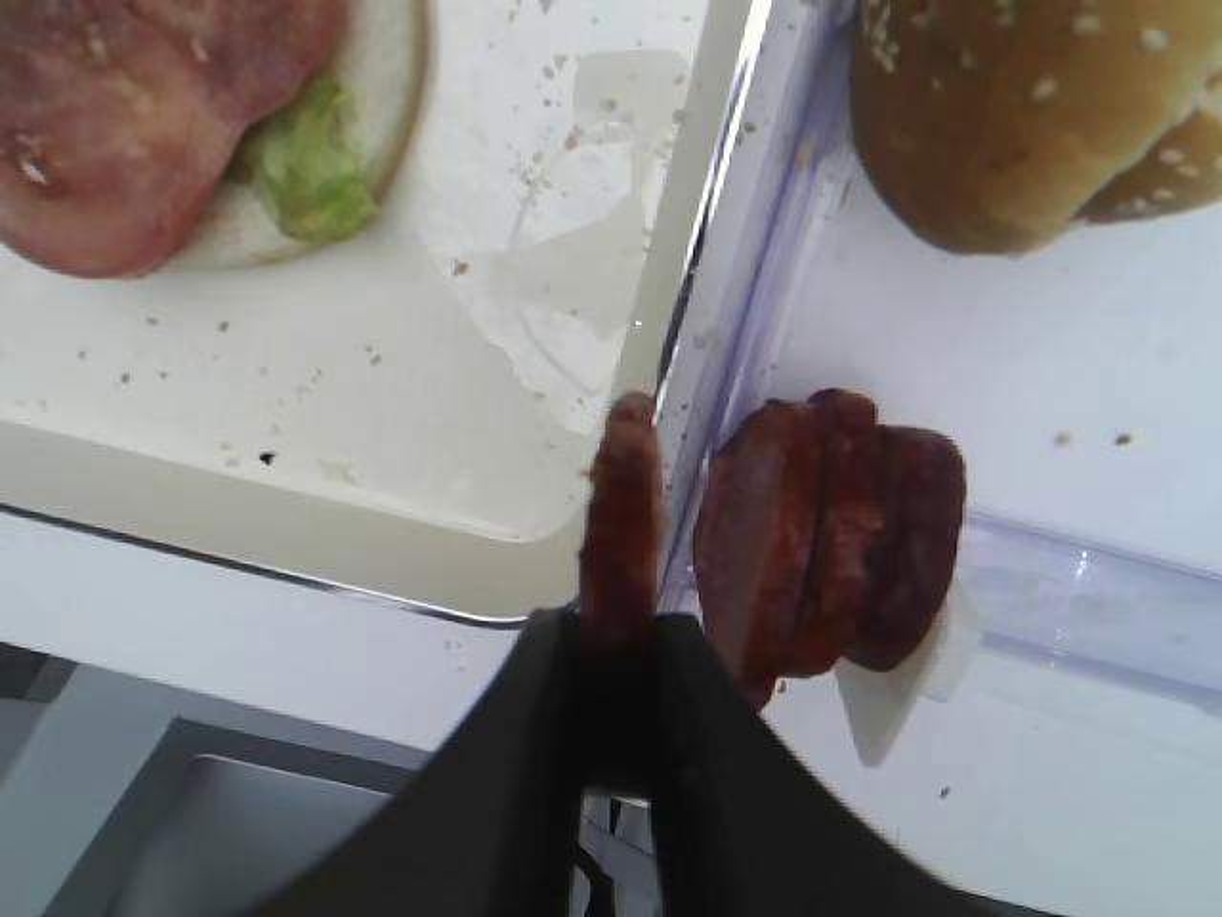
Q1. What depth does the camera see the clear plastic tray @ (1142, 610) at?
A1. 23.0 cm.

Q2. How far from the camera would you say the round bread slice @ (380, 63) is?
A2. 18.6 cm.

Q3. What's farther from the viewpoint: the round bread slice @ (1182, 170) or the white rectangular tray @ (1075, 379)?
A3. The white rectangular tray.

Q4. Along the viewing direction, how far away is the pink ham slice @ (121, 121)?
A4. 18.0 cm.

